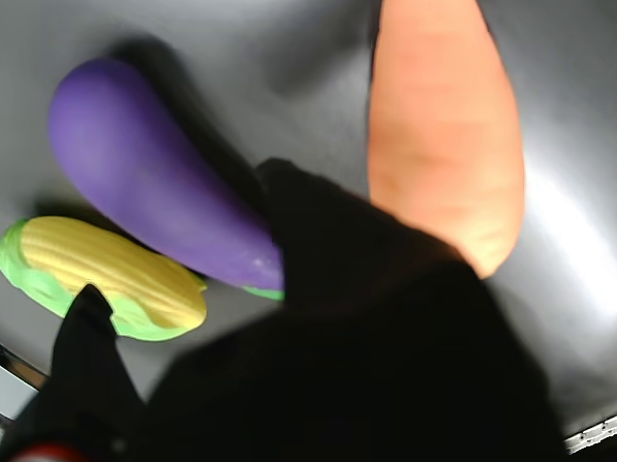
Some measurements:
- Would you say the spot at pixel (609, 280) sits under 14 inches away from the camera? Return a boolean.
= true
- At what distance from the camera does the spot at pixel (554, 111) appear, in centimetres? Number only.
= 12.8
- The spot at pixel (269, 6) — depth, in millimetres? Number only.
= 120
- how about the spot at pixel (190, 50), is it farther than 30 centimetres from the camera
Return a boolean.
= false
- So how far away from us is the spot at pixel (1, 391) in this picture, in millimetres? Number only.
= 393
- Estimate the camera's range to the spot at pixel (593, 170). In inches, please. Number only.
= 5.5
